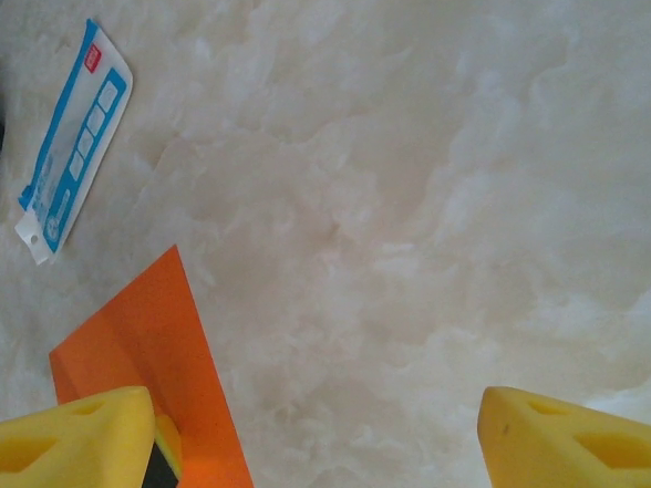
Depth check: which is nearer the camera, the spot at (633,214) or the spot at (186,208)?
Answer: The spot at (633,214) is closest.
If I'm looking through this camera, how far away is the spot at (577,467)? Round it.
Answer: That's 6 cm.
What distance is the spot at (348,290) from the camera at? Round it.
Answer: I'd estimate 19 cm.
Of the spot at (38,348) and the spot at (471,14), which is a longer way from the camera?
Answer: The spot at (38,348) sits farther back.
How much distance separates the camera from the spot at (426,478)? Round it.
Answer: It's roughly 17 cm from the lens.
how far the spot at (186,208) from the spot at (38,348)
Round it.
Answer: Just about 23 cm.
